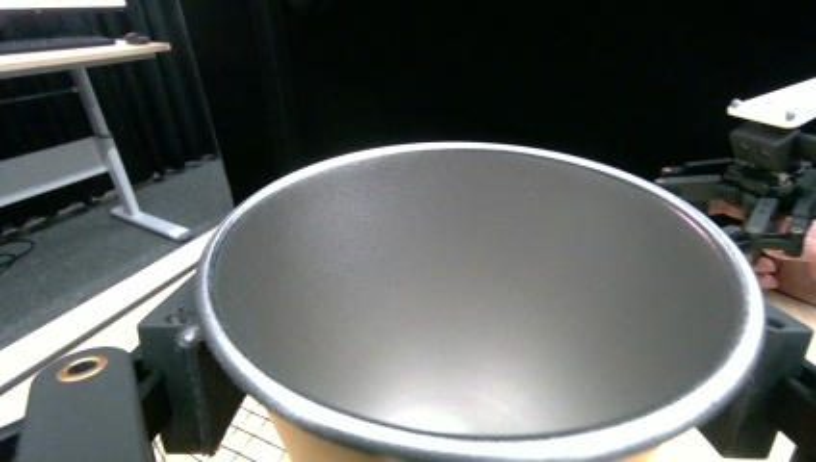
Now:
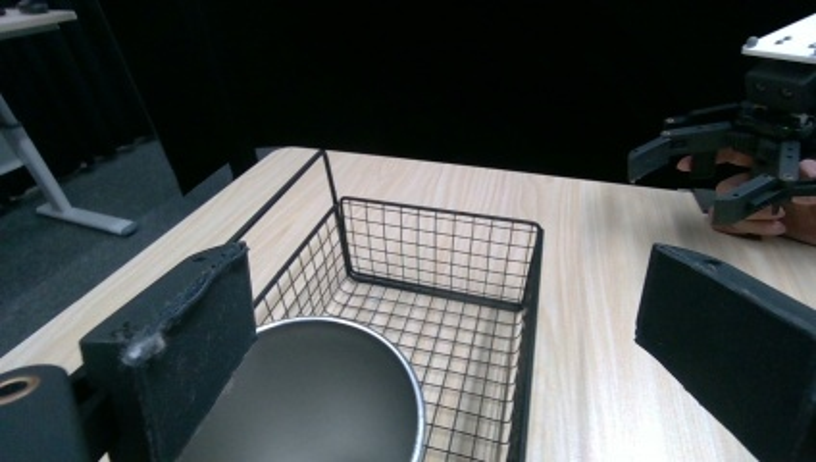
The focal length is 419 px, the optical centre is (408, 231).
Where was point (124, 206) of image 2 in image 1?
[184, 215]
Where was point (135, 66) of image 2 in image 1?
[210, 91]
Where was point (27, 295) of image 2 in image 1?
[91, 285]
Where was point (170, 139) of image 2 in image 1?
[231, 157]
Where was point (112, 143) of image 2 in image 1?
[182, 158]
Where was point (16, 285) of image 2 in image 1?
[84, 275]
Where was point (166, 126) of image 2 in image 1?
[229, 145]
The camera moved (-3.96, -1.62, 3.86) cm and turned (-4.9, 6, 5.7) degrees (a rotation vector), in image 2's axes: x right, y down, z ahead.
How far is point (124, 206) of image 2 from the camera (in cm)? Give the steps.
Same point in image 1: (184, 215)
Lens distortion: small
Corrected for the turn = (184, 215) rotated by (4.9, -6, -5.7) degrees = (120, 203)
Parallax in x = 120 − 124 = -4 px, too small to triangulate
Depth by eye ≈ 176.2 cm
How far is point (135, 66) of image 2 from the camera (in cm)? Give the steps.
Same point in image 1: (210, 91)
Lens distortion: small
Corrected for the turn = (210, 91) rotated by (4.9, -6, -5.7) degrees = (129, 65)
Parallax in x = 129 − 135 = -6 px, too small to triangulate
Depth by eye ≈ 115.1 cm
